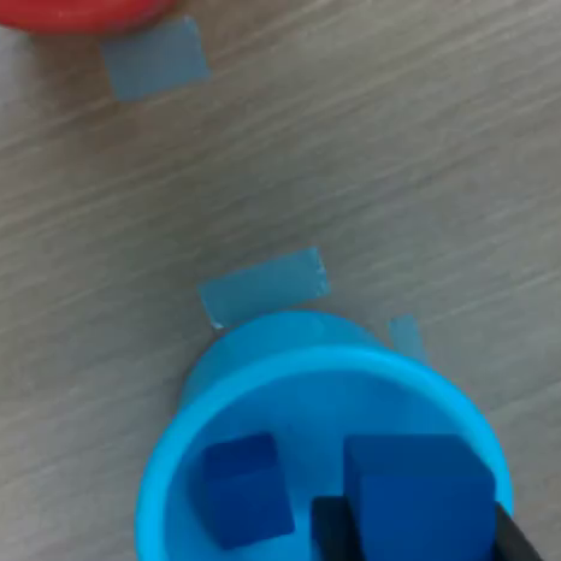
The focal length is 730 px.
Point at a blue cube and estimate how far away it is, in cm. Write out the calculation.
Location: (243, 506)
Endpoints: (229, 442), (252, 541)
Size in pixels = √((252 − 229)² + (541 − 442)²) = 102 px
True size ≈ 3.4 cm
Distance from the camera = focal length × true size / size in pixels = 730 × 3.4 / 102 = 24.3 cm
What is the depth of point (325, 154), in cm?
24.7
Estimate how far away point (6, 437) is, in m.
0.261
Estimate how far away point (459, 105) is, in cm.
24.7
